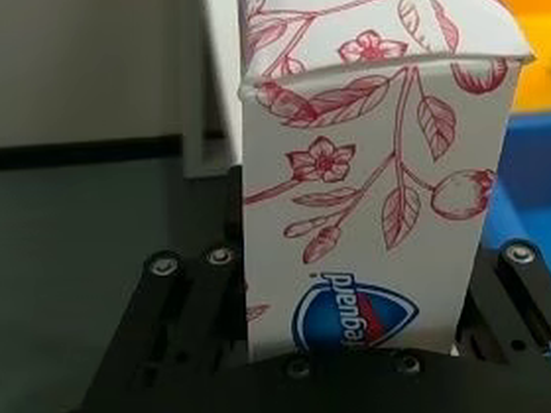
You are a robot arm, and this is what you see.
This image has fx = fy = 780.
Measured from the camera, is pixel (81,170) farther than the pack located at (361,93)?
Yes

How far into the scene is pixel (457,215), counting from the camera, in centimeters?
Maybe 11.3 centimeters.

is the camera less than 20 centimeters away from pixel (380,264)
Yes

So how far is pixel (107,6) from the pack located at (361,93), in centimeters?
It's about 107.2 centimeters.

